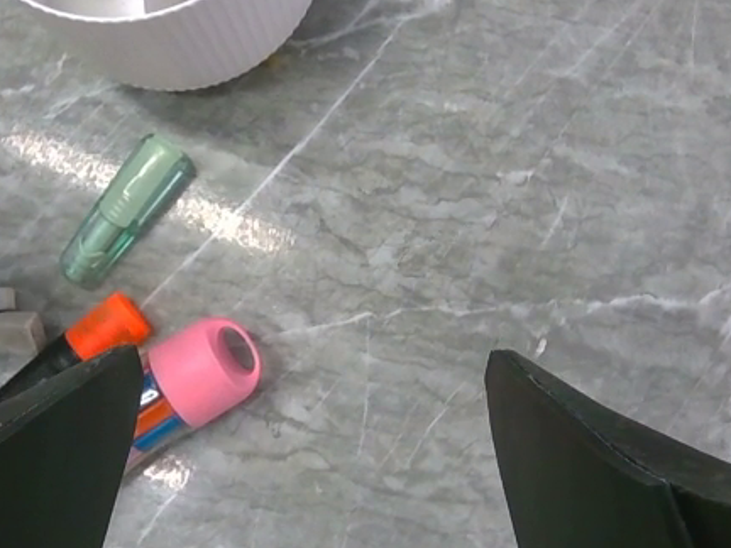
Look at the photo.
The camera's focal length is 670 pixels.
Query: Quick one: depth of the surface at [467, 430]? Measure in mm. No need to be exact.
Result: 318
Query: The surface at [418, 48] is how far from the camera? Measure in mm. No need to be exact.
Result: 343
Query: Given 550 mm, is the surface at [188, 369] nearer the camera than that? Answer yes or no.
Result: yes
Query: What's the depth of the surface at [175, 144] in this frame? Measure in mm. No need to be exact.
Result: 340
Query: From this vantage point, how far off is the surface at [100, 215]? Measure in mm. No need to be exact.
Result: 324
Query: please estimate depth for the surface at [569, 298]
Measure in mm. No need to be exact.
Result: 325
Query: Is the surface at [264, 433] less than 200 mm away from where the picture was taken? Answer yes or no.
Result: no
